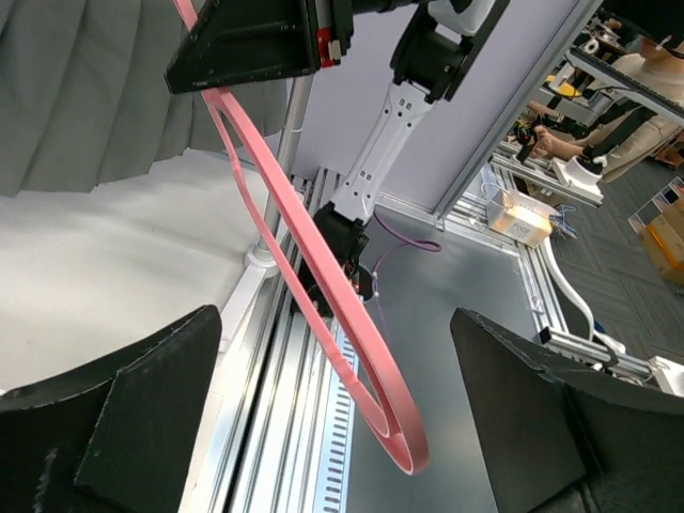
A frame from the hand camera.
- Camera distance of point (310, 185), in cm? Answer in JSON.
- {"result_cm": 93}
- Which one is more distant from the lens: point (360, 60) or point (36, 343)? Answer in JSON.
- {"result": "point (360, 60)"}
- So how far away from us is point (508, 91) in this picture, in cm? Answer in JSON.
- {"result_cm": 79}
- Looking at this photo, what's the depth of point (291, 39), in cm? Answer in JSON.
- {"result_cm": 23}
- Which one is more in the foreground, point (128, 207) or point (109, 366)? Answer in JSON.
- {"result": "point (109, 366)"}
